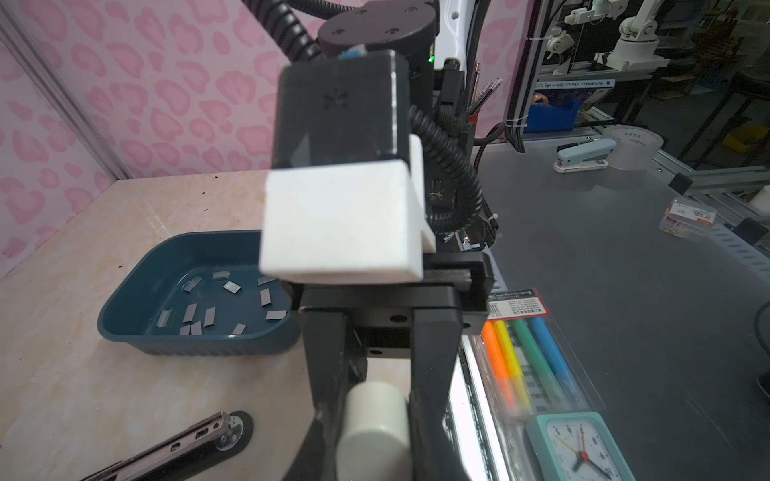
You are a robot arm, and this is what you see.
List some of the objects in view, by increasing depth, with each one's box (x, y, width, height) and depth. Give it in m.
- teal alarm clock: [526, 412, 109, 69], 0.235 m
- blue plastic tray: [98, 231, 202, 124], 0.438 m
- clear plastic bowl: [601, 125, 62, 45], 0.538 m
- blue storage bin: [524, 99, 57, 34], 0.664 m

